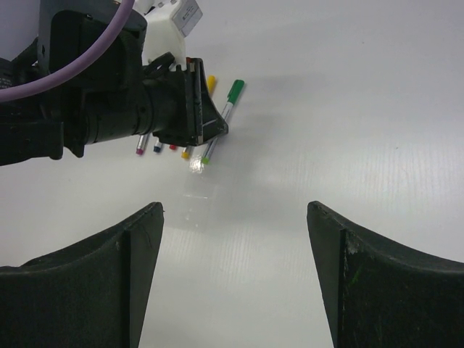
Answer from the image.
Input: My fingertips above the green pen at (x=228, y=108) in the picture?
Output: no
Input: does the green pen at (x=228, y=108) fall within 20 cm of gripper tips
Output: no
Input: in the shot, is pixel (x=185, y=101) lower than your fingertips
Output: no
